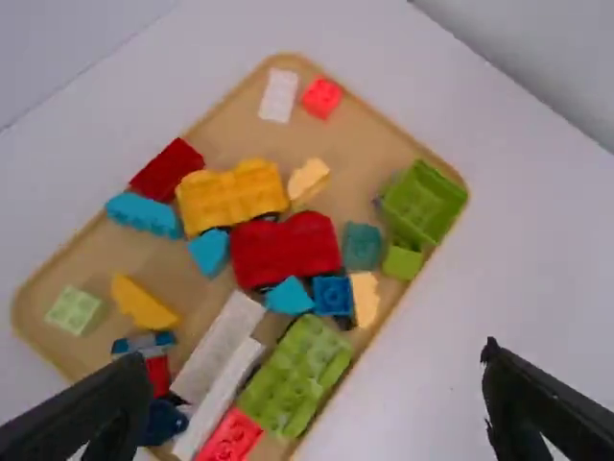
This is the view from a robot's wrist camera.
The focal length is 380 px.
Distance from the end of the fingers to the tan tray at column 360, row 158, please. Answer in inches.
Roughly 12.9 inches
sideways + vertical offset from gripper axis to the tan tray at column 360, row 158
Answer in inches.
1.9 inches right, 1.2 inches down
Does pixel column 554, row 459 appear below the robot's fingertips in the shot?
Yes
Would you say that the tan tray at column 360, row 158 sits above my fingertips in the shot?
Yes
